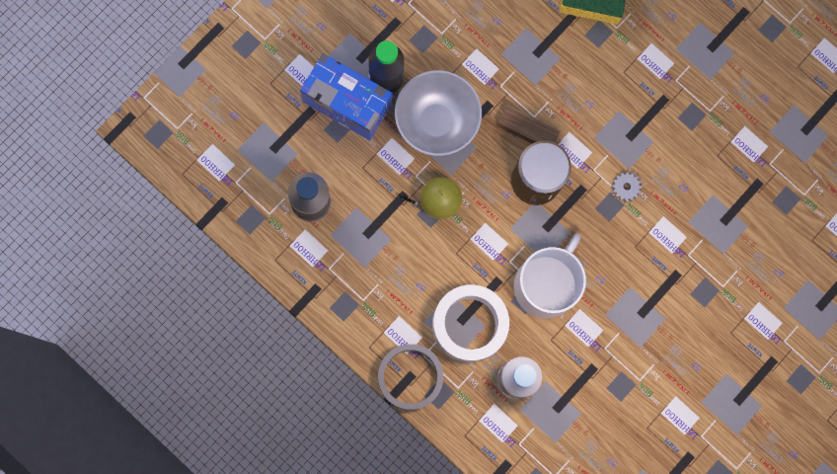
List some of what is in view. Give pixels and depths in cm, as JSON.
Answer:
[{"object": "bottle", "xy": [386, 66], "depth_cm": 191.7}]

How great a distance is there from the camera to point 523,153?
1925 millimetres

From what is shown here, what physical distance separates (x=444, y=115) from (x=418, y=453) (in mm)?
1034

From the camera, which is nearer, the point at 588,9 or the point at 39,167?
the point at 588,9

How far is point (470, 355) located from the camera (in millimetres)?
1941

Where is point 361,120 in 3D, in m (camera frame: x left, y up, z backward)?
(0.081, 0.165, -1.961)

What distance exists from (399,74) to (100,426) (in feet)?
2.791

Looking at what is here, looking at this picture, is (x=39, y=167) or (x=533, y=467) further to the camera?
(x=39, y=167)

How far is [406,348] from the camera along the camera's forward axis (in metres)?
1.963

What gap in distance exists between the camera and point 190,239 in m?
2.905

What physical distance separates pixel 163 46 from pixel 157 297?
0.540m

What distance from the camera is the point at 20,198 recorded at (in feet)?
9.528

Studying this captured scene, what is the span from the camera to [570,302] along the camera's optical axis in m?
1.995

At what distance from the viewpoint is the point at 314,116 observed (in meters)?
2.032

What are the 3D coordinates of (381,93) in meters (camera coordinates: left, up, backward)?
(0.053, 0.205, -1.968)

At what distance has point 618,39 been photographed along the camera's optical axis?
2.066 metres

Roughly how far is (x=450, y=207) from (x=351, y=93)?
8.47 inches

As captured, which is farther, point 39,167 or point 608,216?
point 39,167
